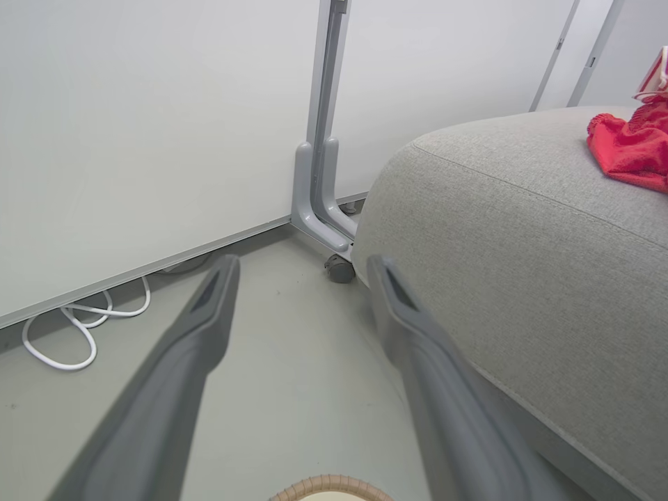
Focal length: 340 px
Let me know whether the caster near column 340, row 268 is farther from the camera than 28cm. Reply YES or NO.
YES
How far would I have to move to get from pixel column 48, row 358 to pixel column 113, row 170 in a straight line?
roughly 29.9cm
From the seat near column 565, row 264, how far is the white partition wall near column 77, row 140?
roughly 56.7cm
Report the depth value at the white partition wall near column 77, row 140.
roughly 39.9cm
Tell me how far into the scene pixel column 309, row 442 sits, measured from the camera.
roughly 45.0cm
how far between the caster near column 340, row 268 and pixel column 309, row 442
roughly 33.4cm
